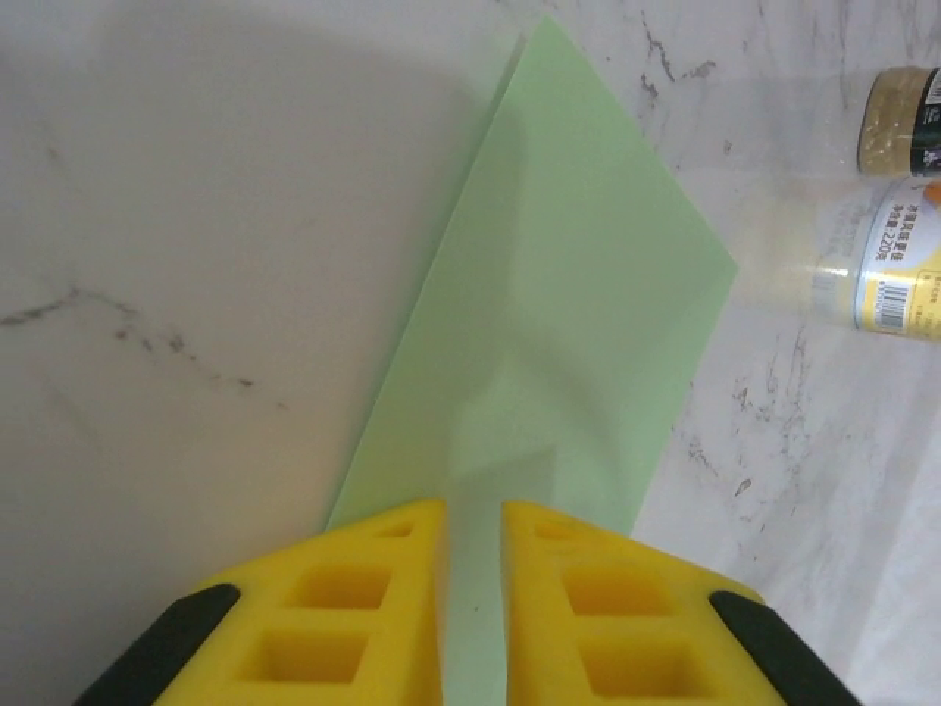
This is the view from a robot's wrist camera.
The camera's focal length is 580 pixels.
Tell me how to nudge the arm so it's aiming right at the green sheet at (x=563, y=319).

Adjust 16 mm right and 26 mm up.

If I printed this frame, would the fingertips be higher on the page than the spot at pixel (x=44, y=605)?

Yes.

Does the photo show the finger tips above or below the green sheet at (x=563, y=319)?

The finger tips appear below the green sheet at (x=563, y=319) in the photo.

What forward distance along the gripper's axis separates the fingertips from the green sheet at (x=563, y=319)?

Still 27 mm.

